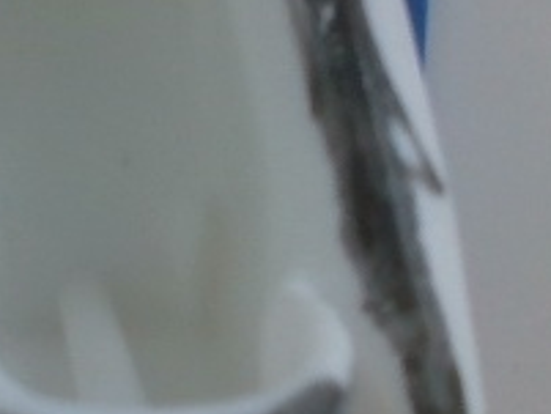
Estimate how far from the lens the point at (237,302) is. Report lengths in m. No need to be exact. Roughly 0.13 m from the viewpoint.
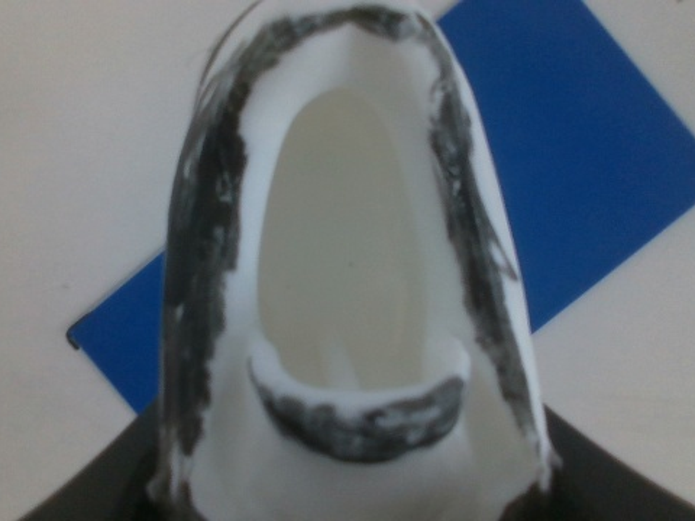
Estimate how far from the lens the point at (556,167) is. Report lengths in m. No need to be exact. Roughly 0.23 m from the viewpoint.
